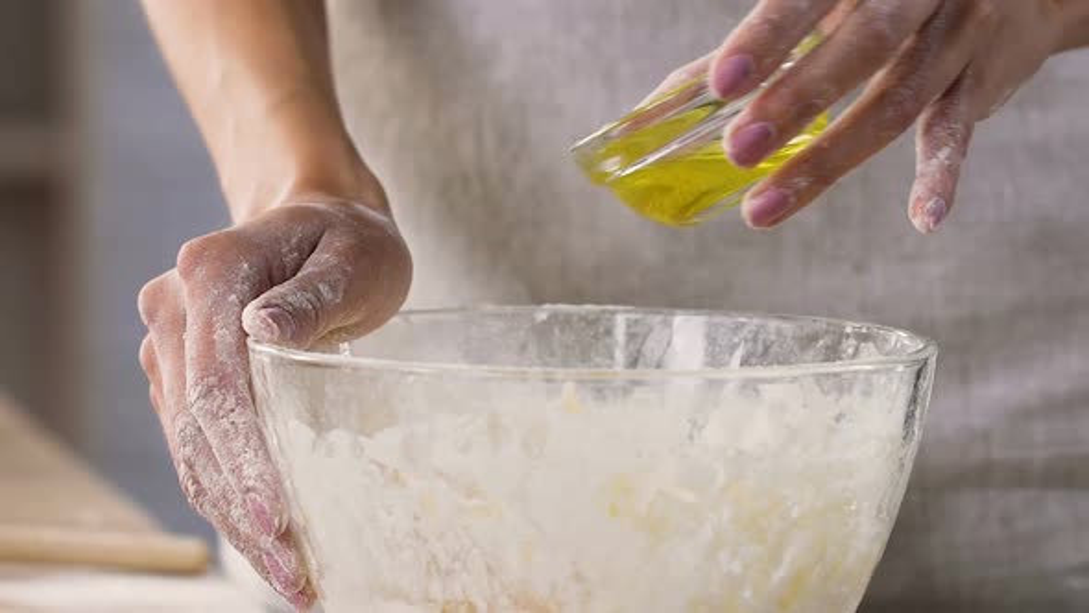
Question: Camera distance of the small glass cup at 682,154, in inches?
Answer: 31.1 in

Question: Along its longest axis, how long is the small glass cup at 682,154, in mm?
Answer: 84 mm

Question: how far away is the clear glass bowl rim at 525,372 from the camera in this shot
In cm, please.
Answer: 68.7 cm

